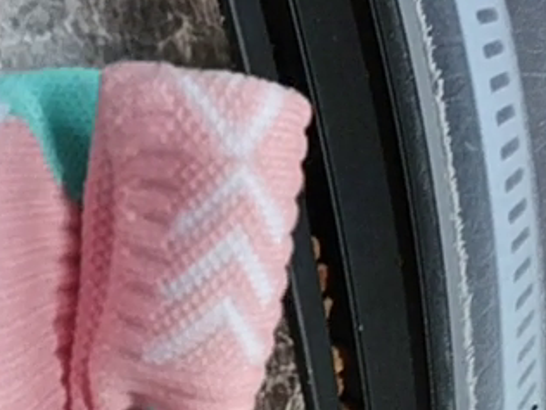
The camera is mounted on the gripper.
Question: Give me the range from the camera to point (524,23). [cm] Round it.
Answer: I'd estimate 20 centimetres.

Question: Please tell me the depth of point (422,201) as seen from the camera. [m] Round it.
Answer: 0.16 metres, roughly.

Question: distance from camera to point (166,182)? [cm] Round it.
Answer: Estimated at 7 centimetres.

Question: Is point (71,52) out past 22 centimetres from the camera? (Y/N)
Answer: N.

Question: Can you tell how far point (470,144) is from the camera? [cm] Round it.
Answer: The depth is 17 centimetres.

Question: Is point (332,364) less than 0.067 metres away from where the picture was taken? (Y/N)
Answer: N.

